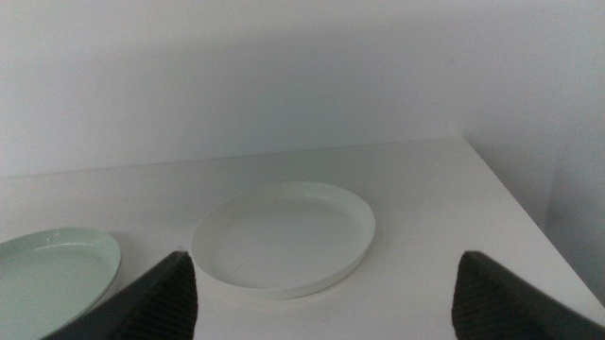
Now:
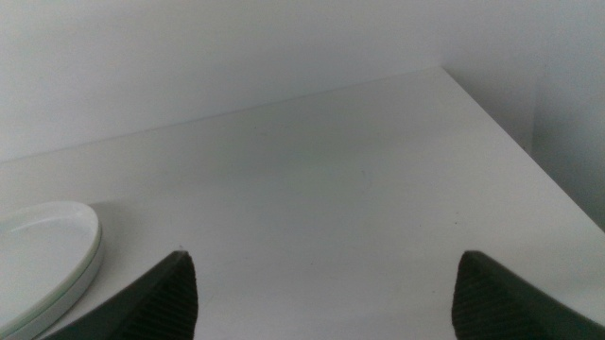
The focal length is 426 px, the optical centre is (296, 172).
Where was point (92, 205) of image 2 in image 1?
[111, 233]
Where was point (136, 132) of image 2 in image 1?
[161, 165]
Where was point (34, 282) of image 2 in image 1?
[47, 305]
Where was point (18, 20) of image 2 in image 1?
[68, 48]
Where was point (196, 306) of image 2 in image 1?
on the gripper
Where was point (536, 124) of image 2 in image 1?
[552, 203]
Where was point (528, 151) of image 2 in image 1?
[543, 229]
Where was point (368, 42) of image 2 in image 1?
[395, 106]
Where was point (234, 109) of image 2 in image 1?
[259, 153]
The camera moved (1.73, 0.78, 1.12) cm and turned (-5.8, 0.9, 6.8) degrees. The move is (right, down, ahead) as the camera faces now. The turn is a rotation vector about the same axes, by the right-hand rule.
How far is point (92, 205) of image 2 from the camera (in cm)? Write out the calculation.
In image 1: (111, 233)
Lens distortion: small
Corrected for the turn = (111, 233) rotated by (5.8, -0.9, -6.8) degrees = (111, 212)
Shift in x = 111 - 92 = 19 px
Pixels from centre = 111 - 296 = -185 px
Depth = (focal length · move right - pixels from centre · move ahead) / shift = (426 · 1.73 - (-185) · 1.12) / 19 = (736.98 - (-207.2)) / 19 = 944.18 / 19 = 49.7 cm
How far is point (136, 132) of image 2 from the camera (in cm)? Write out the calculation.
In image 1: (161, 165)
Lens distortion: small
Corrected for the turn = (161, 165) rotated by (5.8, -0.9, -6.8) degrees = (150, 138)
Shift in x = 150 - 136 = 14 px
Pixels from centre = 150 - 296 = -146 px
Depth = (focal length · move right - pixels from centre · move ahead) / shift = (426 · 1.73 - (-146) · 1.12) / 14 = (736.98 - (-163.52)) / 14 = 900.5 / 14 = 64.3 cm
